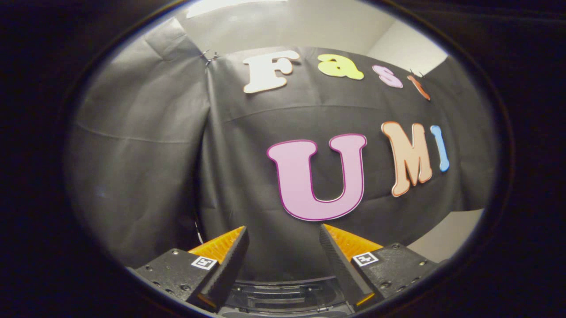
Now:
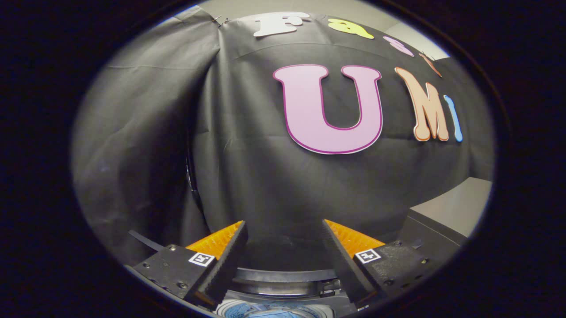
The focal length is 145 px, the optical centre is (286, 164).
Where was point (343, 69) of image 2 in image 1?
[331, 141]
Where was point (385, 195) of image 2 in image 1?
hidden
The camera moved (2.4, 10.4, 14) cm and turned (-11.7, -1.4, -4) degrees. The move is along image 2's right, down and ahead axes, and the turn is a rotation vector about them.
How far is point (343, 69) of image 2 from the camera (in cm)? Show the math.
In image 1: (331, 141)
Lens distortion: too large to triangulate
Estimated depth ≈ 25.8 cm
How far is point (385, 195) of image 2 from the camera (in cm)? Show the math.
In image 1: hidden, so can't triangulate
Estimated depth ≈ 29.5 cm
